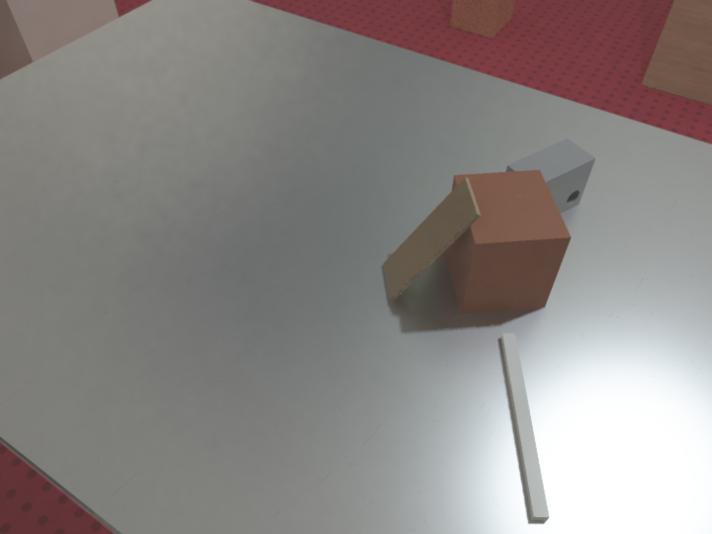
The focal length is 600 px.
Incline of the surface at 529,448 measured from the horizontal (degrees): 0
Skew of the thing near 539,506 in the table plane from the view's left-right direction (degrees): 89
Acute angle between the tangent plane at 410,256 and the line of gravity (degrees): 33
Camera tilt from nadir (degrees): 42
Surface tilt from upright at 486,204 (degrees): 90
